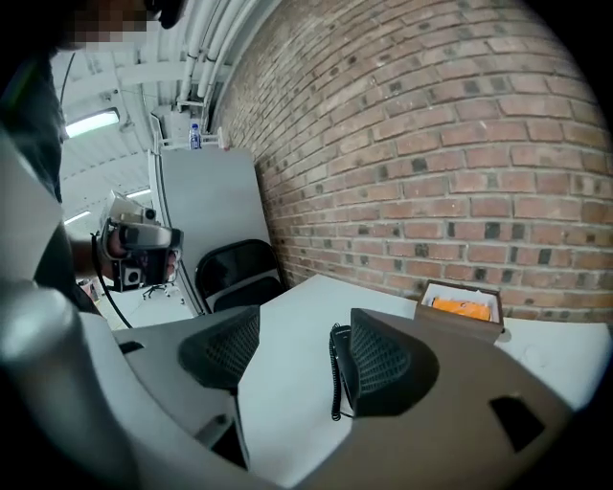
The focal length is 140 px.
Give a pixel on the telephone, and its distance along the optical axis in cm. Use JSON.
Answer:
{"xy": [343, 356], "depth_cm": 23.9}

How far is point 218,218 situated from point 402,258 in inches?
31.70

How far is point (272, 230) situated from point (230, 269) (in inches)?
16.01

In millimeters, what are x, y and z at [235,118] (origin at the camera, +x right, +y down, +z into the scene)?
(-612, -1067, 968)

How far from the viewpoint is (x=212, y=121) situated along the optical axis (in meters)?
1.477

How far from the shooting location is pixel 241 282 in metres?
0.733

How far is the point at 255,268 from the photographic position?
0.735 metres

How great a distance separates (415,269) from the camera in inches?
15.02

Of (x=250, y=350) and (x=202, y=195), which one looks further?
(x=202, y=195)

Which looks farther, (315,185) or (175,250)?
(315,185)

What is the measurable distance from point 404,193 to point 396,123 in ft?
0.661

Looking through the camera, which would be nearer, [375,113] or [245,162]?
[375,113]

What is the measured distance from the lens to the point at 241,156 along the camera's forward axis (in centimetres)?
71.9

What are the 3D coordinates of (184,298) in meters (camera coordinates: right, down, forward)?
(-0.589, 0.285, 0.556)

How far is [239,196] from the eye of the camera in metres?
0.733

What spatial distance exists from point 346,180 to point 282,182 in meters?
0.395

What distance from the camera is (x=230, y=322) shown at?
63 mm

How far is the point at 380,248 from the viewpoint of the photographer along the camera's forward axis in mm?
455
